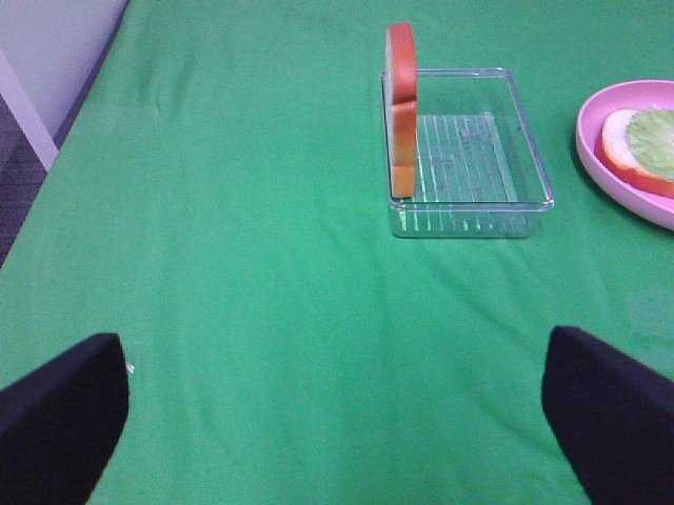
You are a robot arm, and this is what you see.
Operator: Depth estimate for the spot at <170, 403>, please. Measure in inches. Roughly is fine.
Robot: 14 inches
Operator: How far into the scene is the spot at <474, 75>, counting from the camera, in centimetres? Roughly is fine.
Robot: 55 centimetres
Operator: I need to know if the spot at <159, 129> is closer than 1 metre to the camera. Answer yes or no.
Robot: Yes
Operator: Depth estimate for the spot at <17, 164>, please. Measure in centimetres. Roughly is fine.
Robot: 147 centimetres
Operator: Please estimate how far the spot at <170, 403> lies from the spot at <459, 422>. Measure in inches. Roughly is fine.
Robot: 8 inches
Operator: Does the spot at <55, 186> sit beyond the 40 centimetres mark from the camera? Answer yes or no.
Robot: Yes
